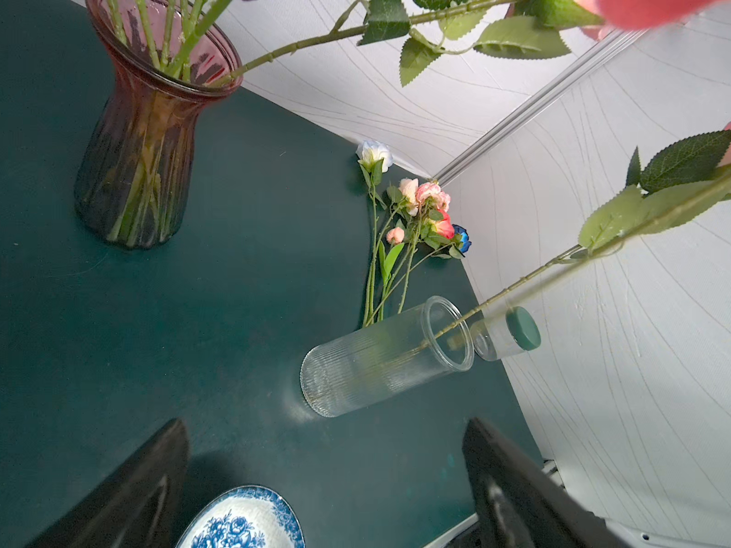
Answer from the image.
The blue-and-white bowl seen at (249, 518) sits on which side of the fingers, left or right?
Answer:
left
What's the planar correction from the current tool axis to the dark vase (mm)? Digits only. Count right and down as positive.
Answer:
(-172, -31)
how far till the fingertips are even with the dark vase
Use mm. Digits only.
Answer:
216
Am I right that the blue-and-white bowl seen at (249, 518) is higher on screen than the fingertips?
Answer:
no
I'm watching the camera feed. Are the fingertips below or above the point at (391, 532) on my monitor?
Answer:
above
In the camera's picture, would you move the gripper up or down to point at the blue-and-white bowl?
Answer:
down
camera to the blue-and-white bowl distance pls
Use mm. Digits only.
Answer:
278
